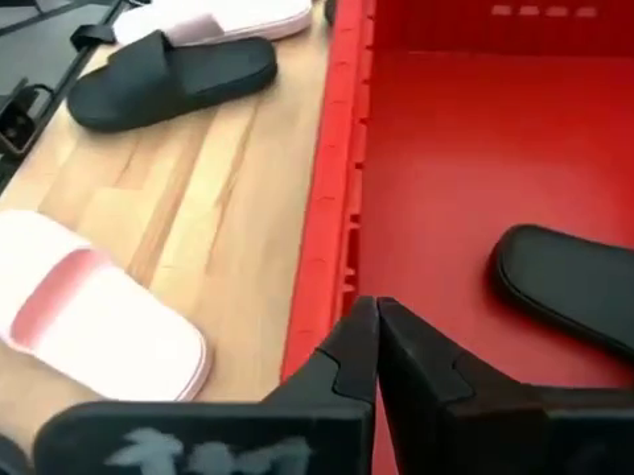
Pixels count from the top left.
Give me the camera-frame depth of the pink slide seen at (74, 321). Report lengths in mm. roughly 346mm
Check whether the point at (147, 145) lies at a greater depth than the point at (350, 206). yes
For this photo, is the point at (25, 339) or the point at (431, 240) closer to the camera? the point at (25, 339)
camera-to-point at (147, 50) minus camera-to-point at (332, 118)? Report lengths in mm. roughly 232mm
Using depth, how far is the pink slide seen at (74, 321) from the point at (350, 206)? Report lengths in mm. roughly 269mm
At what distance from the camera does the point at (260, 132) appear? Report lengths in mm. roughly 487mm
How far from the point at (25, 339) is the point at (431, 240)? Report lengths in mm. roughly 350mm
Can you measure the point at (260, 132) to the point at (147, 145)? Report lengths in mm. roughly 126mm
